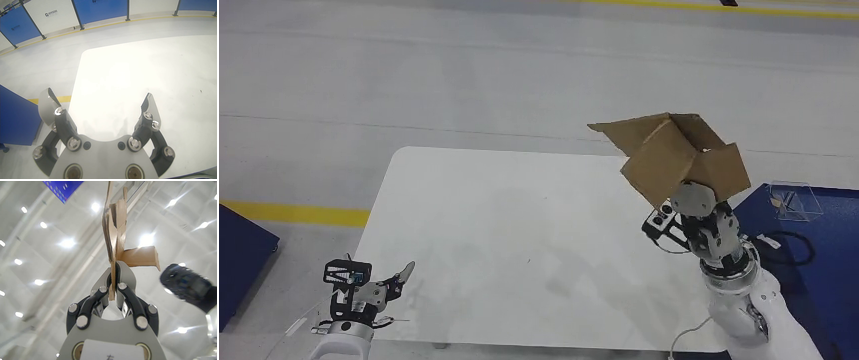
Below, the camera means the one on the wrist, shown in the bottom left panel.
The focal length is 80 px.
* **d(point (43,187), point (45,190)) (centimetres):** 40
* **camera depth of point (53,280) (centimetres):** 407
* **camera range to point (30,286) (centimetres):** 378
* **point (96,232) z-depth (centimetres):** 415
